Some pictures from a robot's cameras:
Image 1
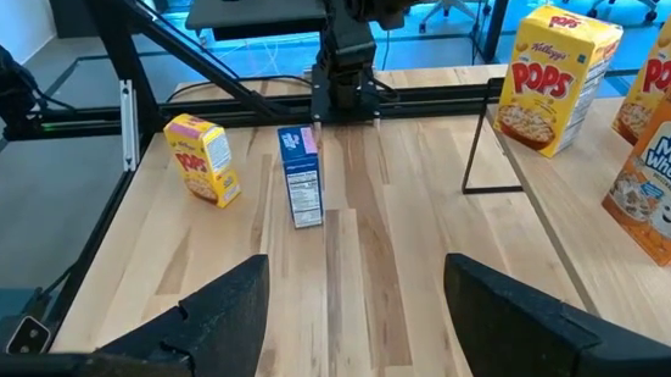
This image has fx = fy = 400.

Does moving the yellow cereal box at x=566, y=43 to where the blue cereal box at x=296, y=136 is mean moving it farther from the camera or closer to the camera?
Farther.
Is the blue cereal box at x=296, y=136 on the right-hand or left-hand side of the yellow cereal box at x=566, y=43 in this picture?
Left.
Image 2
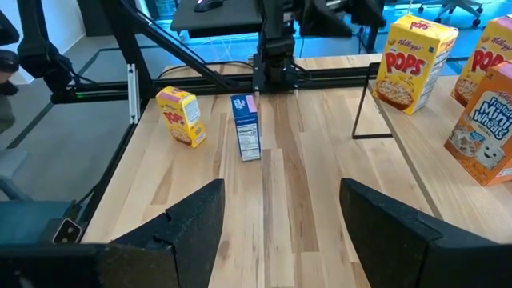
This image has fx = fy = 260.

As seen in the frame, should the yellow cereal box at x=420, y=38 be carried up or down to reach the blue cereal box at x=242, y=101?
Down.
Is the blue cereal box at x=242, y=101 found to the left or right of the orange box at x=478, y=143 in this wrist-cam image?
Left.
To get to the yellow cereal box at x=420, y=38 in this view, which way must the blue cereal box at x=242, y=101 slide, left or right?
Right.
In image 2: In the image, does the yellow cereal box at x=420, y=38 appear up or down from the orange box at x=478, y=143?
Up.
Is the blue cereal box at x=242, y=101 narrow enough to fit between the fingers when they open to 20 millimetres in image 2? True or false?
False.
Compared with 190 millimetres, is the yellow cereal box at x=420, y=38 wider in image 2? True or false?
False.
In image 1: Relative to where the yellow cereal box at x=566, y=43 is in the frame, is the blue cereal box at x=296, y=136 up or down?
Down.
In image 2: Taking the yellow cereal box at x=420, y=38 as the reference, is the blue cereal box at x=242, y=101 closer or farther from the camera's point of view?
Farther.
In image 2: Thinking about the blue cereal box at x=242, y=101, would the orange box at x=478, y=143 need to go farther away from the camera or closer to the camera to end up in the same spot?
Farther.
